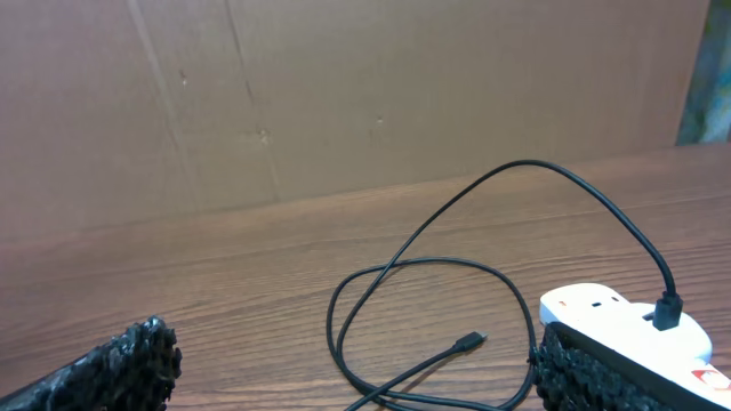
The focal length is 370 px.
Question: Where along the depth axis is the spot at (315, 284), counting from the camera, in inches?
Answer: about 16.6 inches

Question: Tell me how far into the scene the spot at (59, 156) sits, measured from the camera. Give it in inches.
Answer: about 24.7 inches

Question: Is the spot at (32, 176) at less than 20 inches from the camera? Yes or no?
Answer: no

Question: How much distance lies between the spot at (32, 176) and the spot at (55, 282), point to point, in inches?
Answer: about 9.7 inches

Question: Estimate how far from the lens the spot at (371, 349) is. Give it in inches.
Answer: about 12.8 inches

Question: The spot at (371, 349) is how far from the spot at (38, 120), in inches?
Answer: about 26.2 inches

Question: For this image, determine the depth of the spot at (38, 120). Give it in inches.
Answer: about 23.8 inches

